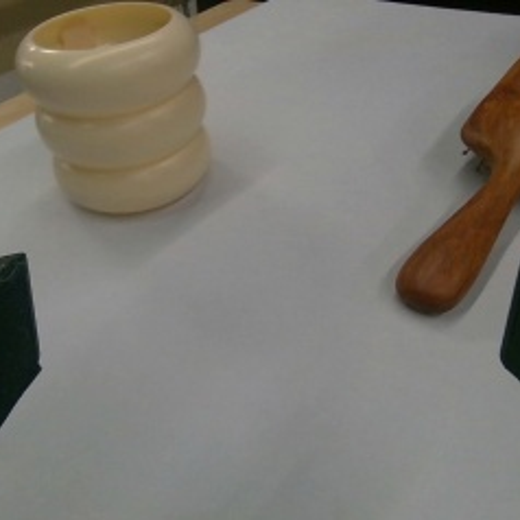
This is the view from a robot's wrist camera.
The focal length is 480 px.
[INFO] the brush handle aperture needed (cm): 2.6
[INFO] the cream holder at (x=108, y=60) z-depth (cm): 23.6
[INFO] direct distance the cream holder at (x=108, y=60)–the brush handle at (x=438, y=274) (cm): 18.9
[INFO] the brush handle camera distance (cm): 21.7
